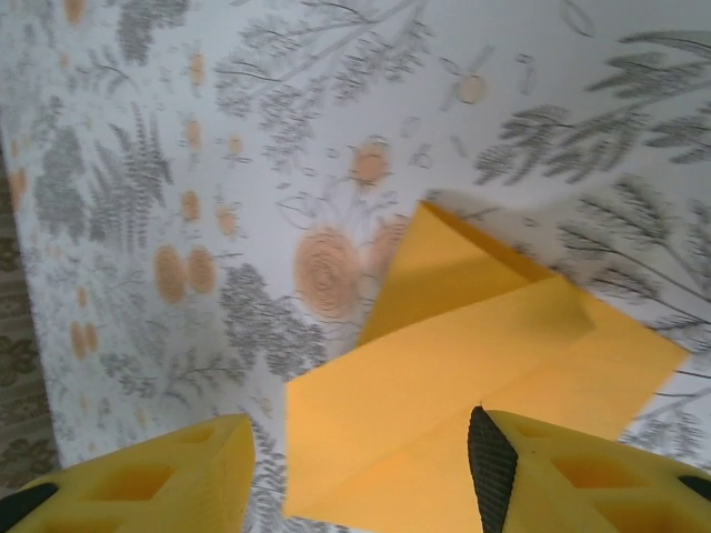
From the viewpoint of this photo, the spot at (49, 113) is 40 cm away.
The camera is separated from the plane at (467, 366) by 13 cm.
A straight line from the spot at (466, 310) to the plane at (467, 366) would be 2 cm long.
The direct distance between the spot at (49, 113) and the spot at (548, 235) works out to 46 cm.
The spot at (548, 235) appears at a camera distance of 13 cm.
